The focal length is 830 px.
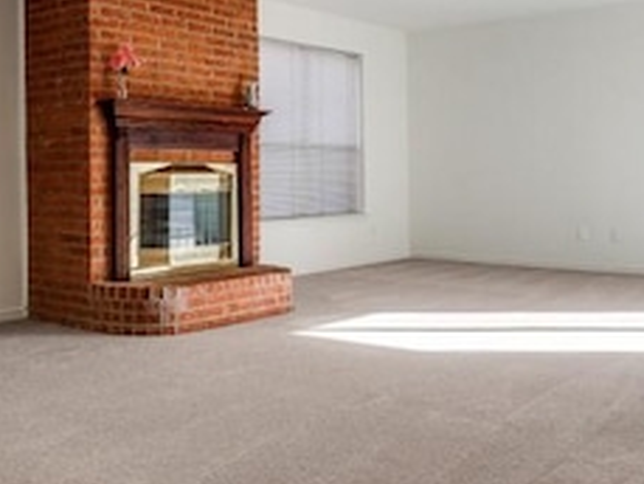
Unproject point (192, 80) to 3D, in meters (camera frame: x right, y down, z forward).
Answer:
(-0.90, -1.14, 5.69)

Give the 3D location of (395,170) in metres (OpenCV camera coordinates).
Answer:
(0.79, -0.80, 9.01)

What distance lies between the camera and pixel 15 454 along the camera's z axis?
117 inches

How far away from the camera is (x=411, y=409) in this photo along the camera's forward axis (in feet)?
11.4

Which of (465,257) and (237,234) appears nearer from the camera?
(237,234)

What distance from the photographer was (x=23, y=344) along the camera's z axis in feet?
15.6

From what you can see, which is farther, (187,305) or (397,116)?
(397,116)

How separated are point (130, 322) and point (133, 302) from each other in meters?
0.12

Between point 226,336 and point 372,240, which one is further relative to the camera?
point 372,240

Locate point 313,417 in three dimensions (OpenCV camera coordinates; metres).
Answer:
(-0.04, 0.68, 3.38)

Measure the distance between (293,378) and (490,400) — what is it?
3.06ft

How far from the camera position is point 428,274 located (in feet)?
25.6

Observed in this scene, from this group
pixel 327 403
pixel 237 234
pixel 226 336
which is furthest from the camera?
pixel 237 234

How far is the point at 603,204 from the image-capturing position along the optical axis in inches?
310

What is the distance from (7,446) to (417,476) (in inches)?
57.9

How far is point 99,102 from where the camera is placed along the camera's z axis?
5.09 m

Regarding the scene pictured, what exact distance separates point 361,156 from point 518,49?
1914 millimetres

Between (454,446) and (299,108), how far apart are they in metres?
5.28

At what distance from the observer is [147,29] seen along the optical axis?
5364mm

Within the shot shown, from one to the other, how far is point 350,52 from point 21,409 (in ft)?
18.7

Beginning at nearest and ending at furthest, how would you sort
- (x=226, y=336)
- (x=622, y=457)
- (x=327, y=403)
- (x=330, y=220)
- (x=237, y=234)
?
(x=622, y=457), (x=327, y=403), (x=226, y=336), (x=237, y=234), (x=330, y=220)

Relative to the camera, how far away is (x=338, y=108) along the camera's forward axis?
8.33 metres

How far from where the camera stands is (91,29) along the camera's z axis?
5.03m
